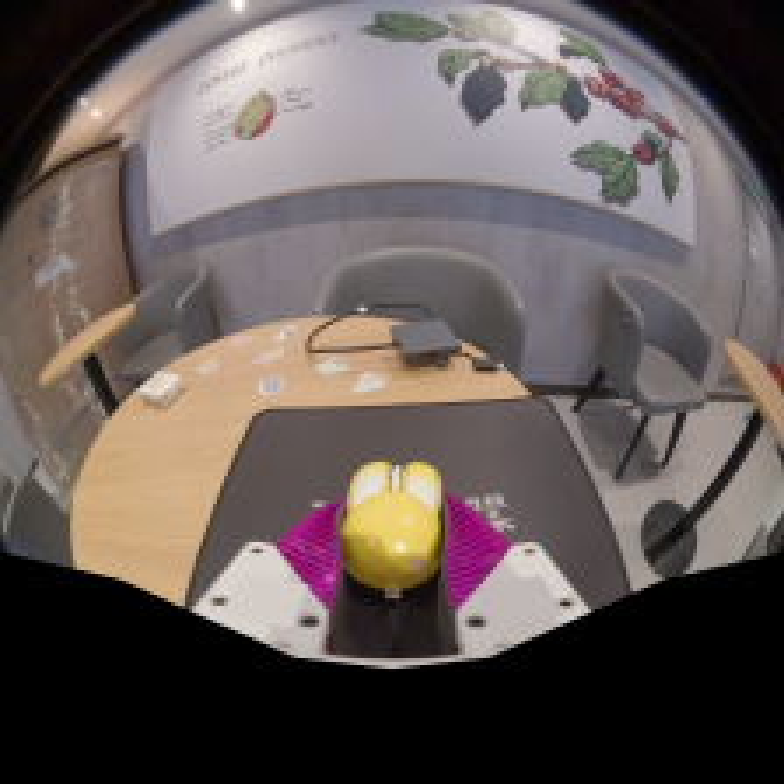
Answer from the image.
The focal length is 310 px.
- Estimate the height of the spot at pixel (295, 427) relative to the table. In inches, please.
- 0.0in
